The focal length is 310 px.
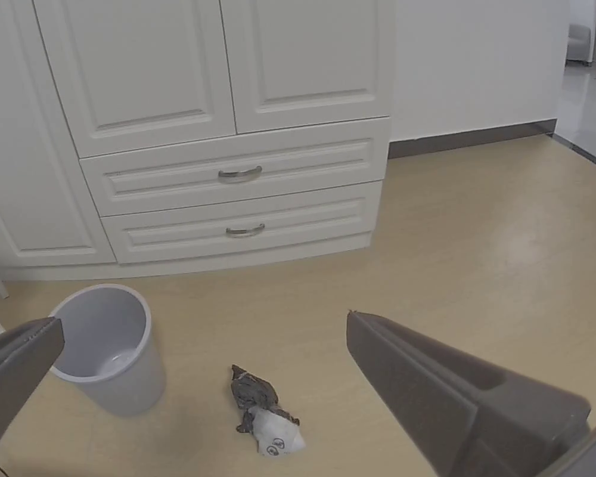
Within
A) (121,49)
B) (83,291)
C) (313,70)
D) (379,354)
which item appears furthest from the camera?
(313,70)

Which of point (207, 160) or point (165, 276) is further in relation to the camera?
point (165, 276)

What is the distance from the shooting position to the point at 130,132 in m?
0.60

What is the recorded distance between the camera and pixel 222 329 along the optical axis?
0.81 meters

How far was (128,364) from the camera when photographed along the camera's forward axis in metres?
0.47

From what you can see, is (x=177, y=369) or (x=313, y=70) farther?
(x=177, y=369)

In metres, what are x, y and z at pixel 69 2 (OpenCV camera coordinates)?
(-0.429, -0.461, 0.375)

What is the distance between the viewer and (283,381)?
2.359 feet

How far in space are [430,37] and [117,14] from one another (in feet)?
4.23

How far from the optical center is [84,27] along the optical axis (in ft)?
1.38

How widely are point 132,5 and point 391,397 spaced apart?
2.253 ft

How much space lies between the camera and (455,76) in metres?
1.35

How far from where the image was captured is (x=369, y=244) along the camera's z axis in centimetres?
106.4

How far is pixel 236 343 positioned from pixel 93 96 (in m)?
0.69

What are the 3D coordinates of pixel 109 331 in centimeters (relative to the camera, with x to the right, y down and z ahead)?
(-42.8, 24.3, 64.7)

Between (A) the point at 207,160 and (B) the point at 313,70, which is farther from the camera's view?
(A) the point at 207,160

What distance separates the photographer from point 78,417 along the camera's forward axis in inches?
22.32

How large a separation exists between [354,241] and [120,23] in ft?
2.91

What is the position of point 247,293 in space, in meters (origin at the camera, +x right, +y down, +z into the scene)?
(-0.140, 0.160, 0.907)

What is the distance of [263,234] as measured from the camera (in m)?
0.90

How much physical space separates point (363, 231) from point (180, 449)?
75.8cm

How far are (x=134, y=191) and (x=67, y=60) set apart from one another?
364mm

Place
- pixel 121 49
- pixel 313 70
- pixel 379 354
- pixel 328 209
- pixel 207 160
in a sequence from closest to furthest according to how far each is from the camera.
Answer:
1. pixel 379 354
2. pixel 121 49
3. pixel 313 70
4. pixel 207 160
5. pixel 328 209
